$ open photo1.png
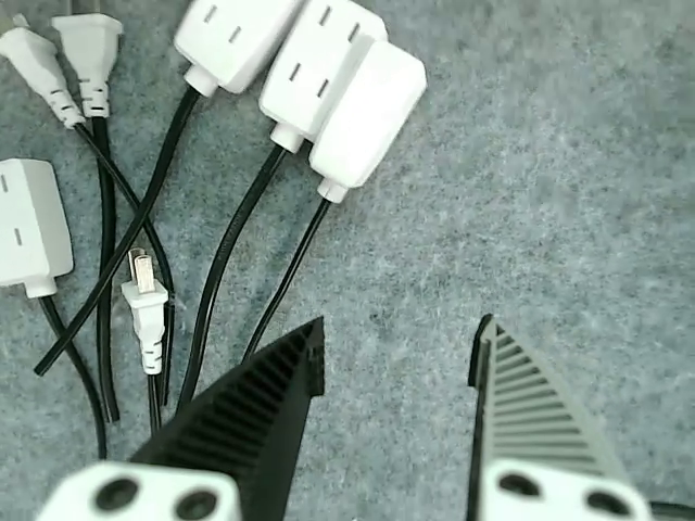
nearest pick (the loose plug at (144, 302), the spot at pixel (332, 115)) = the spot at pixel (332, 115)
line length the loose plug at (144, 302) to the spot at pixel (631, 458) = 7.7 inches
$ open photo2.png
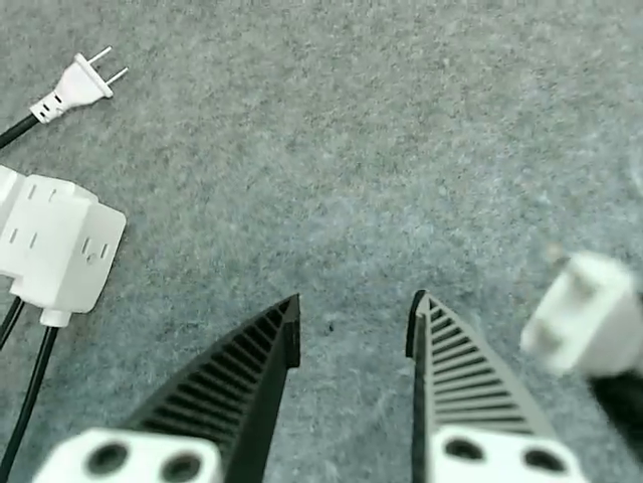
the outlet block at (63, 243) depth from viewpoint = 7.5 inches
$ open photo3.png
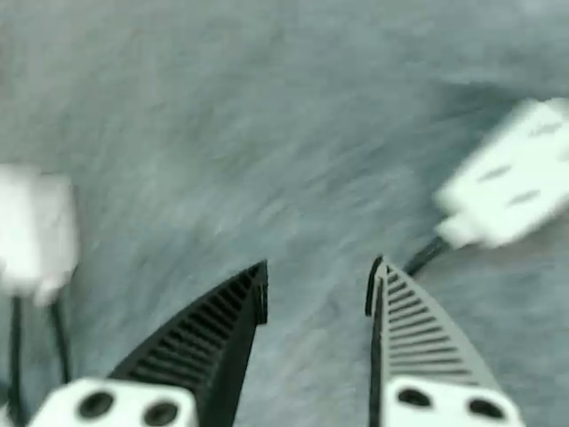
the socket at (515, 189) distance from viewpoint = 5.8 inches
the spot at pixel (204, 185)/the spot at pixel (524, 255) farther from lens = the spot at pixel (204, 185)
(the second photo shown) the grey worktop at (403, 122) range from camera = 8.3 inches
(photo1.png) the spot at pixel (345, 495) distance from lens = 8.0 inches
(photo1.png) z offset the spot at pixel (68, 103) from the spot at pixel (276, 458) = 3.7 inches
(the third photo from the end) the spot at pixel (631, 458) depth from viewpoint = 7.5 inches
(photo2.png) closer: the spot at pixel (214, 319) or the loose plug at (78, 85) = the spot at pixel (214, 319)
